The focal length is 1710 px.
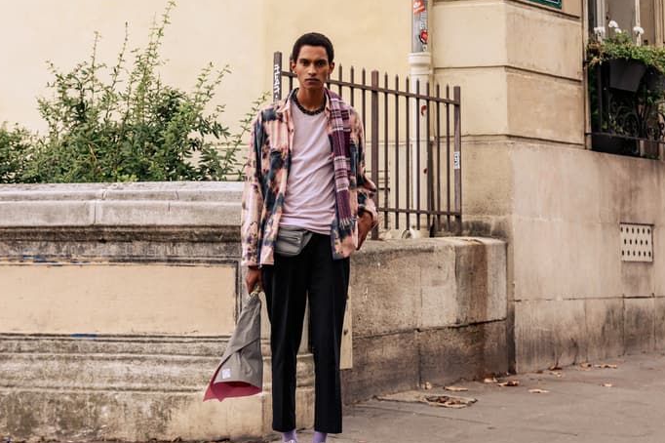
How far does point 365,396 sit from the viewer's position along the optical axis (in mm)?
10328

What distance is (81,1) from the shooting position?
14.3 m

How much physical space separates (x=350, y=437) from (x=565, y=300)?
486 cm

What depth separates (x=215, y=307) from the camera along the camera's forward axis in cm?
879

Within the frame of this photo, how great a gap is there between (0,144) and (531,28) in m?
4.13

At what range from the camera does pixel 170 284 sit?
349 inches

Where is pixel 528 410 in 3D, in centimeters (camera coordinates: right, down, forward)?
(115, 111, 1005)

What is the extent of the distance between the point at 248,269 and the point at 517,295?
17.9 ft

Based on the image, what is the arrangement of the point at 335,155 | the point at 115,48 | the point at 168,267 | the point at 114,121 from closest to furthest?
the point at 335,155 < the point at 168,267 < the point at 114,121 < the point at 115,48

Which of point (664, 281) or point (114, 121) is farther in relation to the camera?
point (664, 281)

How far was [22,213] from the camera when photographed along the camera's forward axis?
29.8ft

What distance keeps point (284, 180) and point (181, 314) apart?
1.74 meters

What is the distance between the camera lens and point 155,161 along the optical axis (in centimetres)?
1105

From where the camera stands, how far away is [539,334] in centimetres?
1284

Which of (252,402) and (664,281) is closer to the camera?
(252,402)

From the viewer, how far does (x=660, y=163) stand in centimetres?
1510

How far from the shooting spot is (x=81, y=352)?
29.4 ft

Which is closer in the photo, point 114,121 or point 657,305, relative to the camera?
point 114,121

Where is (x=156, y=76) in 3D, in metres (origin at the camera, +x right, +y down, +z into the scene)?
(-1.41, -1.16, 13.72)

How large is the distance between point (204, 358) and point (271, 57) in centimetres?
489

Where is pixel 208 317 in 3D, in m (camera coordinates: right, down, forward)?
(-0.64, 0.49, 8.79)

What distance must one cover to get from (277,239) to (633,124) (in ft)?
25.7

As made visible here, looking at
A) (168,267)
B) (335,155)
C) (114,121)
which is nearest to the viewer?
(335,155)
